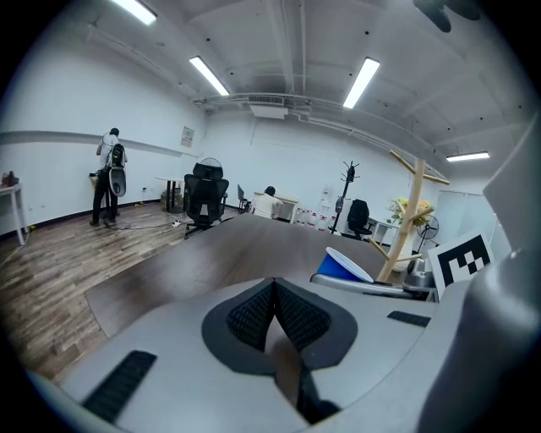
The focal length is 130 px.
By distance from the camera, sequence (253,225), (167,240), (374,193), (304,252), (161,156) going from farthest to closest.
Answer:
(374,193) > (161,156) > (167,240) > (253,225) > (304,252)

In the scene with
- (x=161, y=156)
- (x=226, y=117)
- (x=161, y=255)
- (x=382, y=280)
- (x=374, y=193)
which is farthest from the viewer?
(x=226, y=117)

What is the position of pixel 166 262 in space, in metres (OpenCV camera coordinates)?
(-0.242, 0.108, 0.236)

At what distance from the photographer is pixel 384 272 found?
0.21 m

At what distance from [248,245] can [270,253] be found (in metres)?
0.08

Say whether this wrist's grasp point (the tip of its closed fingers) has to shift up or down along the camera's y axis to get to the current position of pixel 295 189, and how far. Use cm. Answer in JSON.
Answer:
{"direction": "up", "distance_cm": 75.2}

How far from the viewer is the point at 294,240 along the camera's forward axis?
1.760 ft

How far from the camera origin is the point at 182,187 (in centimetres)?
326.9

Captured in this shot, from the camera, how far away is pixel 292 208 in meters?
3.44

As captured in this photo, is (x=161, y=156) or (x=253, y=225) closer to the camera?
(x=253, y=225)

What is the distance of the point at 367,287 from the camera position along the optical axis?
0.09 meters

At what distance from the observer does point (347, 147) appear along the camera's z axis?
2910 millimetres

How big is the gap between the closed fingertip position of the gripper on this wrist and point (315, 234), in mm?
602

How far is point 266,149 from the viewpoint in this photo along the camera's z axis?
10.925ft

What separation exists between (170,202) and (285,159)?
321.4 cm

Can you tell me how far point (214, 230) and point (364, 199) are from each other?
12.516ft

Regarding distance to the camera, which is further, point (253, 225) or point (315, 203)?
point (315, 203)

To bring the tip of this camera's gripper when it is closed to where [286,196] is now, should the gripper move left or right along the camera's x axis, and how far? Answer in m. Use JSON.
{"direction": "right", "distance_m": 0.417}

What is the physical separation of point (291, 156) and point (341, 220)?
7.196 ft

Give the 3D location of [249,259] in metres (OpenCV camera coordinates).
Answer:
(-0.060, 0.121, 0.344)

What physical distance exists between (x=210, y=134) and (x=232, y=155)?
1200mm

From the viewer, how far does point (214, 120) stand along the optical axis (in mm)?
3412

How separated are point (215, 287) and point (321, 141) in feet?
12.51

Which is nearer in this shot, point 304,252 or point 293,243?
point 304,252

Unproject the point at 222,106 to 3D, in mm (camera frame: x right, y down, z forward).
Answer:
(-1508, -3386, 3119)

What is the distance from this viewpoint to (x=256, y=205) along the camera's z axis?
2023 mm

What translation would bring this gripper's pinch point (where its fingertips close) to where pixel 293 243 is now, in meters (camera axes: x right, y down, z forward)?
(0.081, 0.059, 0.389)
